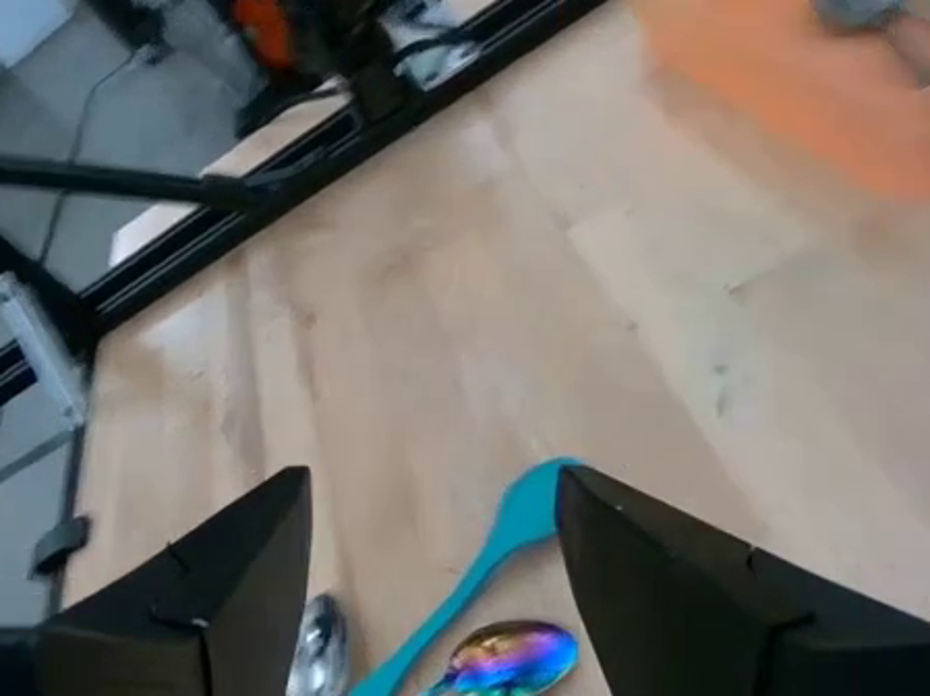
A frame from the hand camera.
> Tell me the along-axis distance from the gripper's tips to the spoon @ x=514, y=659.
12.3 cm
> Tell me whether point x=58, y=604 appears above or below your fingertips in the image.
below
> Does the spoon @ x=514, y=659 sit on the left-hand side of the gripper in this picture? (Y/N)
N
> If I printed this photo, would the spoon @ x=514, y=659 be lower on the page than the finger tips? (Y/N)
Y
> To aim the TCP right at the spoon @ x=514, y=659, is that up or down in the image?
down
